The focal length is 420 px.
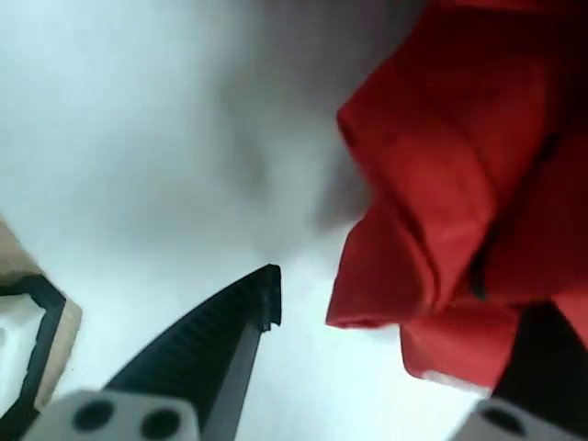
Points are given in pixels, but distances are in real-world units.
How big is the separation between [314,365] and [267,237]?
2.37 inches

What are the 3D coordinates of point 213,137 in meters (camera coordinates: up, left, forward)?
(0.027, 0.026, 0.143)

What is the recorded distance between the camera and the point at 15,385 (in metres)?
0.156

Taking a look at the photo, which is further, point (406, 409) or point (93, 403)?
point (406, 409)

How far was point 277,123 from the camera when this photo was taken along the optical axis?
142 mm

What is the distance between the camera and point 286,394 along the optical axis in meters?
0.180

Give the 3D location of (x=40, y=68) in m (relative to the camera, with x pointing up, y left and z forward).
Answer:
(0.049, 0.082, 0.139)

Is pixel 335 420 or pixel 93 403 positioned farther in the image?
pixel 335 420

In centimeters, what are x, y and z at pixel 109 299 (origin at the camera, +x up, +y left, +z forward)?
(-3.3, 7.1, 16.6)

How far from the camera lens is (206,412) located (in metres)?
0.077

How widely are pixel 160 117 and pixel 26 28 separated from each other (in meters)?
0.050

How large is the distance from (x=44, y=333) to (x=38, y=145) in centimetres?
7.1

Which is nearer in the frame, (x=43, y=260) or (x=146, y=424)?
(x=146, y=424)

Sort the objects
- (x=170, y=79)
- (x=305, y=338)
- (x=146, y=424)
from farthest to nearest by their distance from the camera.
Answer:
1. (x=305, y=338)
2. (x=170, y=79)
3. (x=146, y=424)

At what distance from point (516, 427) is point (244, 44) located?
12.3cm

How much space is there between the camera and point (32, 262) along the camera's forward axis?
0.163 m

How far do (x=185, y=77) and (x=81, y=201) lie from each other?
0.059m

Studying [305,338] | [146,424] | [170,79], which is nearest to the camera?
[146,424]

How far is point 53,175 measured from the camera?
0.149 m

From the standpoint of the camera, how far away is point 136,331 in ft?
0.559

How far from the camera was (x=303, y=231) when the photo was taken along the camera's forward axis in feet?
0.507

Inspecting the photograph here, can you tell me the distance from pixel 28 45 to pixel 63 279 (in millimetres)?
86

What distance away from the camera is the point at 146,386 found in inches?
3.23
